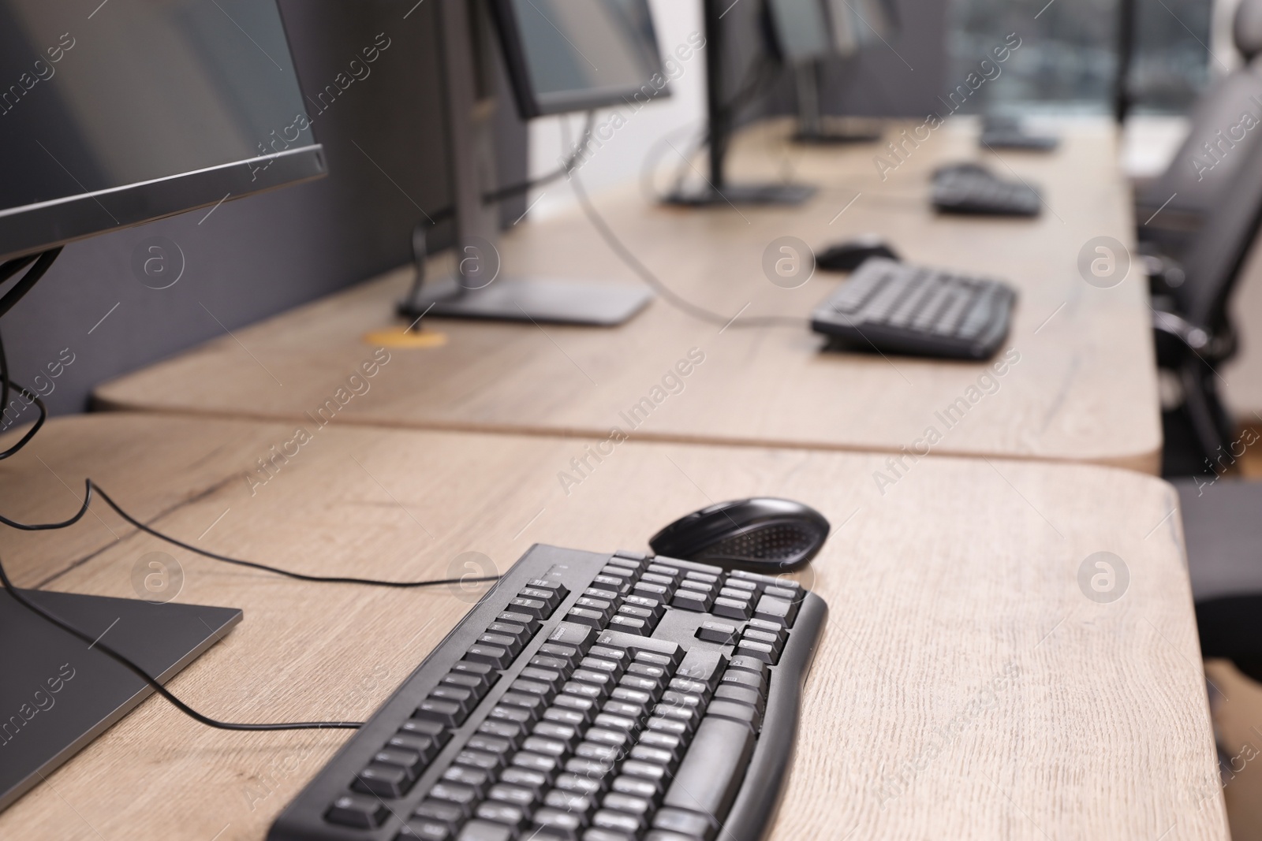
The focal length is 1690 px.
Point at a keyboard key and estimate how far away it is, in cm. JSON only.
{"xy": [712, 768], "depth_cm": 88.3}
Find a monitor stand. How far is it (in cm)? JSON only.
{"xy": [515, 294], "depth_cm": 172.5}
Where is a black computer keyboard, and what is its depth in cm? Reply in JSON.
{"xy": [916, 310], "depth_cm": 155.6}
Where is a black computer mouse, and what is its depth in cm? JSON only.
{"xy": [746, 535], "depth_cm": 108.2}
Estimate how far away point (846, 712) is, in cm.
95.4
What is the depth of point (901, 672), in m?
0.984
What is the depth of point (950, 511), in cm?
116.4
